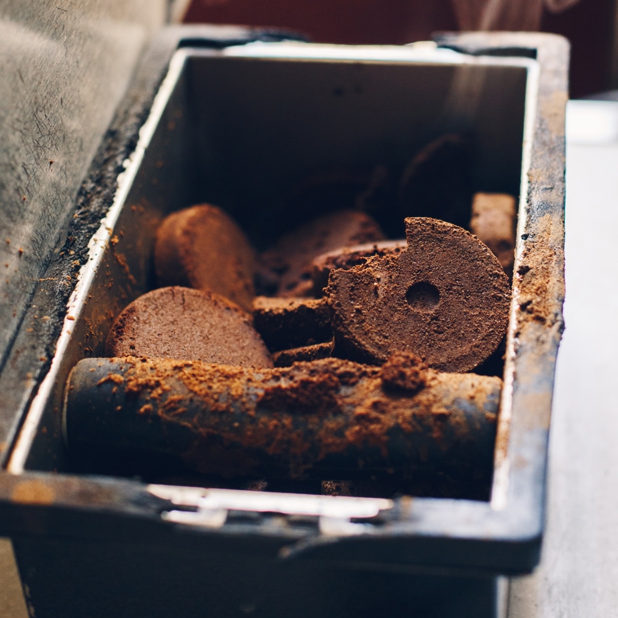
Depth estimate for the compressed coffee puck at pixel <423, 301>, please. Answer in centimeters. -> It's about 31.4 cm away.
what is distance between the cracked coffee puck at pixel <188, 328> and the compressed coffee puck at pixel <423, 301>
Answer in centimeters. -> roughly 8.3 cm
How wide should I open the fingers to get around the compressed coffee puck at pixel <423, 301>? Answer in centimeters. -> 5.5 cm wide.
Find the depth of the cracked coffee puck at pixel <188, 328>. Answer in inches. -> 13.6 in from the camera.
